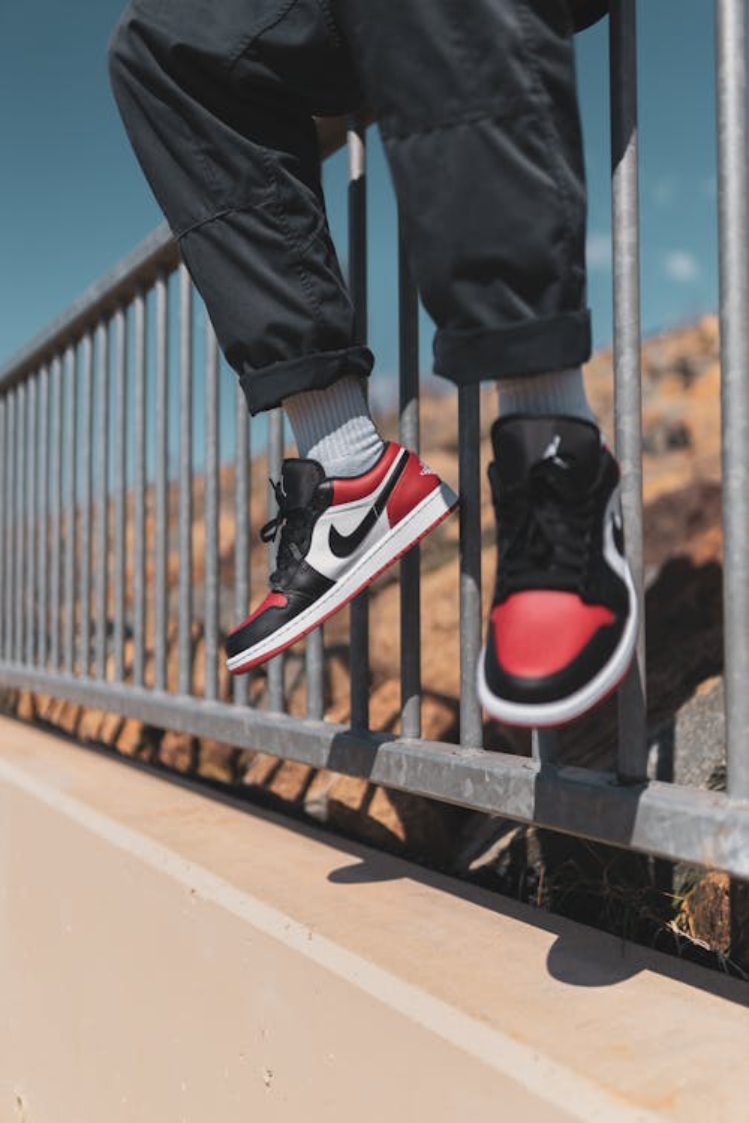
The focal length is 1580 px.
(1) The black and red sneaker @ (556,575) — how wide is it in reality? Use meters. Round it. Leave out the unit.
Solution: 0.1
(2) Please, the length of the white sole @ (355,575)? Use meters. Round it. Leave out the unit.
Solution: 0.3
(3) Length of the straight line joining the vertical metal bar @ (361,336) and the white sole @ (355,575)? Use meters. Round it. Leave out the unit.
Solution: 0.4
